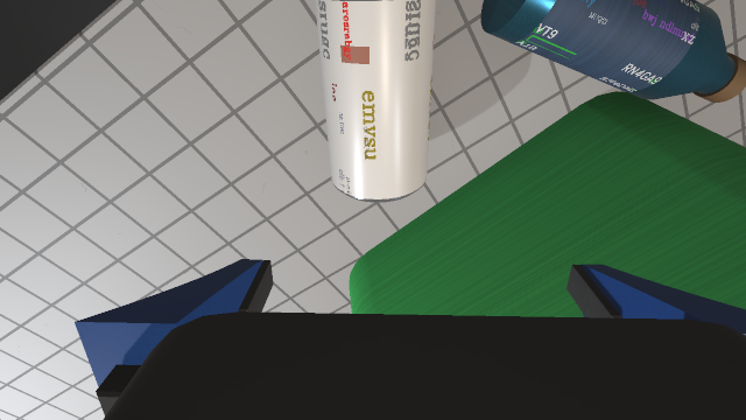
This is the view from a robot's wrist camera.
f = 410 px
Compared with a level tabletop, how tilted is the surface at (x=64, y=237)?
0 degrees
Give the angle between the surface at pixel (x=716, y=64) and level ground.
27 degrees
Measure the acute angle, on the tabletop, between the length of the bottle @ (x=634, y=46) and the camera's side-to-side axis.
21 degrees
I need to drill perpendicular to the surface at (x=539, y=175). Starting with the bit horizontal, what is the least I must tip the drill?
0 degrees
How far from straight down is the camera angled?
34 degrees
